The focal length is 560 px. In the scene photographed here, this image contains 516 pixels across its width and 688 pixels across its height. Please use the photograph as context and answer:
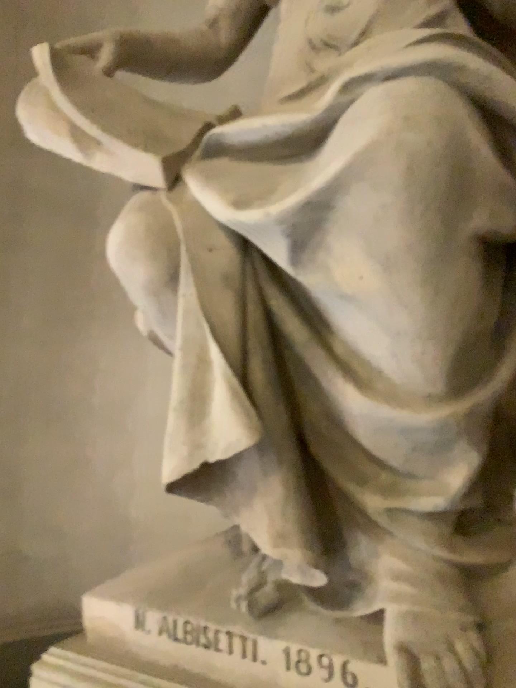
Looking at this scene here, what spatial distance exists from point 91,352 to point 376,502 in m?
1.63

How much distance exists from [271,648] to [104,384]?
1486 millimetres

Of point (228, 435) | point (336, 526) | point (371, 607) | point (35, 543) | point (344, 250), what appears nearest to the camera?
point (344, 250)

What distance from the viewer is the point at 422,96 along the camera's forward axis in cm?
101

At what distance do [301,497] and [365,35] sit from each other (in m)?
1.25

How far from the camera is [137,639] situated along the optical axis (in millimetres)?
1492

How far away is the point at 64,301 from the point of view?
8.14 feet

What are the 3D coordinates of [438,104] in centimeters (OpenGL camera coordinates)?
(32, 43, -101)

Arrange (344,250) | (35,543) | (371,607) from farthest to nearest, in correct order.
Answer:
(35,543)
(371,607)
(344,250)

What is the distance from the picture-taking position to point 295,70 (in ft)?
5.64

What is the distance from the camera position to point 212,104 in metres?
2.40

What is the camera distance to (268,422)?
120cm

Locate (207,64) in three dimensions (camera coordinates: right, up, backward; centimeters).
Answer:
(-18, 97, -198)

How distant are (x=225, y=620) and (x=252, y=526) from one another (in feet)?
1.03

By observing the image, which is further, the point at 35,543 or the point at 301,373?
the point at 35,543

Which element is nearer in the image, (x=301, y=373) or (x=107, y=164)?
(x=301, y=373)

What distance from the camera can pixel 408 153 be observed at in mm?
955

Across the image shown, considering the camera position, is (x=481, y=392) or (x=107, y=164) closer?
(x=481, y=392)

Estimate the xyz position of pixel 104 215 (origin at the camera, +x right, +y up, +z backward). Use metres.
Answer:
(-0.72, 0.59, -2.63)

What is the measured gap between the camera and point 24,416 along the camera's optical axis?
2.38 m

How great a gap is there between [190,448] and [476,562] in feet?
2.24

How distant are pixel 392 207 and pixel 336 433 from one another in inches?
21.9

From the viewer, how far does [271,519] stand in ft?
3.85
